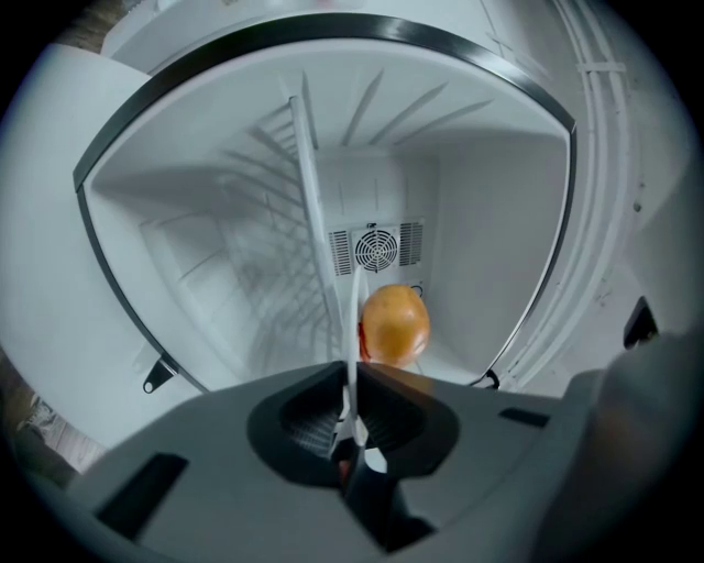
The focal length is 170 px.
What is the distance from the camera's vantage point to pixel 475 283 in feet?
0.77

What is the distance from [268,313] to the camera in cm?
34.2

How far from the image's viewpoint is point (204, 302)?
0.567 feet

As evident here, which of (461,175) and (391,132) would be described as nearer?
(391,132)

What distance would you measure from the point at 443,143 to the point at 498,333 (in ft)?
0.95

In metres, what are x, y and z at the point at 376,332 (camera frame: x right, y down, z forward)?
(0.023, 0.046, 0.148)

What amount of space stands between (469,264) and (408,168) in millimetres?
191

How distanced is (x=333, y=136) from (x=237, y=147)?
4.17 inches

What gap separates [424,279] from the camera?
360 mm

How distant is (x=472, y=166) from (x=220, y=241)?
398 mm

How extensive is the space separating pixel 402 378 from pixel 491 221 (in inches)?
9.42

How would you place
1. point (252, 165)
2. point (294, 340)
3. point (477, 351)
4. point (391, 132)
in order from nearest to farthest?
point (391, 132) < point (252, 165) < point (477, 351) < point (294, 340)

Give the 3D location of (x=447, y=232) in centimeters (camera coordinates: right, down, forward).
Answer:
(18.0, -9.5, 28.0)

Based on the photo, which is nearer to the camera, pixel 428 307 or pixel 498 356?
pixel 498 356

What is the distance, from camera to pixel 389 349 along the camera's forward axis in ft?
0.48

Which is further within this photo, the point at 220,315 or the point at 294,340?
the point at 294,340

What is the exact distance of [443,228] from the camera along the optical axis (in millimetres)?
286

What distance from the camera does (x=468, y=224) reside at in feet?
0.74

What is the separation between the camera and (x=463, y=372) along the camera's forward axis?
250 millimetres

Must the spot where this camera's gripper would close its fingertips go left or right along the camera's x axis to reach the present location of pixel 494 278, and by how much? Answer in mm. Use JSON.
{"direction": "right", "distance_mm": 198}

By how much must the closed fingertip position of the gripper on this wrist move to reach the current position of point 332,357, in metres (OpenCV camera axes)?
(-0.045, 0.096, 0.201)

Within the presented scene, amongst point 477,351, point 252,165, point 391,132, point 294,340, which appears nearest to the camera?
point 391,132

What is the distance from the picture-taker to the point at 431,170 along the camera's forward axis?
24.4 cm

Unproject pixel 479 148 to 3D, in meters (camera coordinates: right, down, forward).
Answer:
(0.170, -0.179, 0.152)

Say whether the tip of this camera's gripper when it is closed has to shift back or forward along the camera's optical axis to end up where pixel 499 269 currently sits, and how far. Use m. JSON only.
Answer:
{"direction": "forward", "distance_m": 0.074}

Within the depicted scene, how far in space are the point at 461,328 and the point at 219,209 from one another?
47.2cm

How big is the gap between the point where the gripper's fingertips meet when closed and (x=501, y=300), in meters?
0.22
